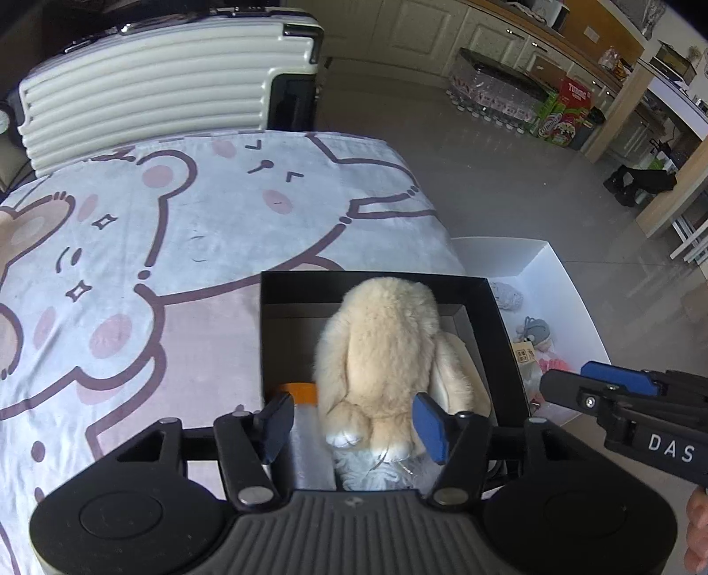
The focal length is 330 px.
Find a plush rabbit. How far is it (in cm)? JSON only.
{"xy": [381, 350], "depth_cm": 22.3}
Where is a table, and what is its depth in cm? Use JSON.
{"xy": [177, 248], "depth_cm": 30.9}
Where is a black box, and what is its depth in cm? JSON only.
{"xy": [295, 288], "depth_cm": 25.9}
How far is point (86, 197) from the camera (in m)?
0.314
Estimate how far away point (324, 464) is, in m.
0.213
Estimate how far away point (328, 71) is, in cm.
102.8
